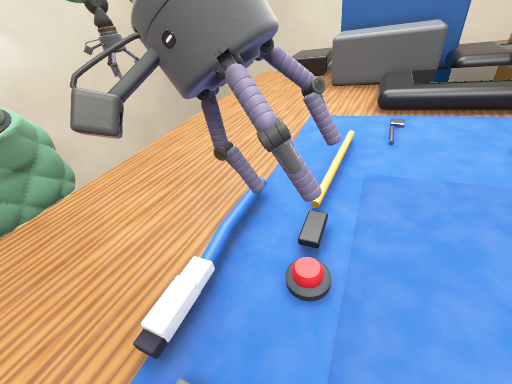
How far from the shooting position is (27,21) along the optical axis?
51.10 inches

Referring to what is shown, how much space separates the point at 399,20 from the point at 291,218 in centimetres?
94.5

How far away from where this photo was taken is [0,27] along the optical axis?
1211mm

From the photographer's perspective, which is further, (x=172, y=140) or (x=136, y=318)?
(x=172, y=140)

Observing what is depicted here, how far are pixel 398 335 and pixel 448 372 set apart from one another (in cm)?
4.0

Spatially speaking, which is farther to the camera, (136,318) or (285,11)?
(285,11)

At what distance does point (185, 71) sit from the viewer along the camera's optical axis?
0.486 ft

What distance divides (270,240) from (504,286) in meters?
0.25

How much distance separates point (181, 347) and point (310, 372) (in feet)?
0.42

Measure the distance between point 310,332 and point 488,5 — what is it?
7.701 ft

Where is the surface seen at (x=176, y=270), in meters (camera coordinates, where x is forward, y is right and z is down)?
(0.343, -0.110, 0.109)

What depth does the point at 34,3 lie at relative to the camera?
1.31 metres

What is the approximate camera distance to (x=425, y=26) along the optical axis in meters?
0.74

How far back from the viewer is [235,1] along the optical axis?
134mm

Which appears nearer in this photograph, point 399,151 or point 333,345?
point 333,345

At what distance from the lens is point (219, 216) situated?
42.4cm

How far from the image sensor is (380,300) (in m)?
0.26

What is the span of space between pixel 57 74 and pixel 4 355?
1700 mm

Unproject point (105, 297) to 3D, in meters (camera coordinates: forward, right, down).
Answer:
(0.325, -0.197, 0.138)

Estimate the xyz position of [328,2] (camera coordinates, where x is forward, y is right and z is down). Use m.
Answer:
(1.881, 0.551, -1.440)

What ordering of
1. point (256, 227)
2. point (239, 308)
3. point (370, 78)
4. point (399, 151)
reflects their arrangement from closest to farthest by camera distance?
1. point (239, 308)
2. point (256, 227)
3. point (399, 151)
4. point (370, 78)

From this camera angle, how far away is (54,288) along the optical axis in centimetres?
34.9

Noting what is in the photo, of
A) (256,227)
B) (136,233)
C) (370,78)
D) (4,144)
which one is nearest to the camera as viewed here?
(256,227)
